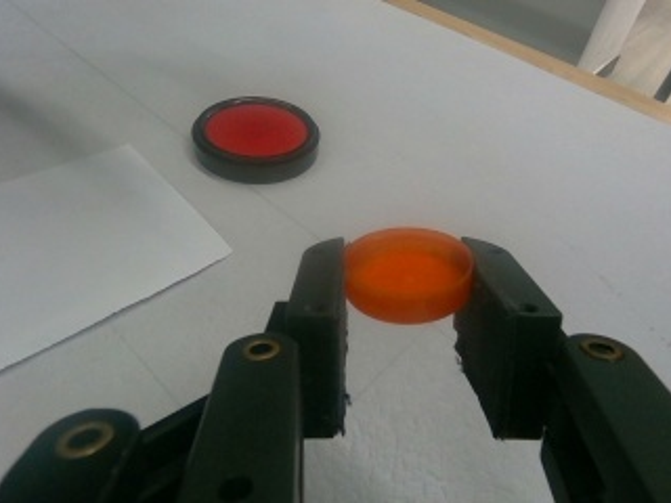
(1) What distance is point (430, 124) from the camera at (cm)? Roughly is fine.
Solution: 30 cm
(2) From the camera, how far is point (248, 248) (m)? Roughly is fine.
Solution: 0.21 m
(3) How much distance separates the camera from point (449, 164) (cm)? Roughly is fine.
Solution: 27 cm
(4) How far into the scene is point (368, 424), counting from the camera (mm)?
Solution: 155 mm
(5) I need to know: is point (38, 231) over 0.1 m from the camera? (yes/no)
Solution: yes
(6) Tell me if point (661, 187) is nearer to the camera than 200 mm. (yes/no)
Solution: no
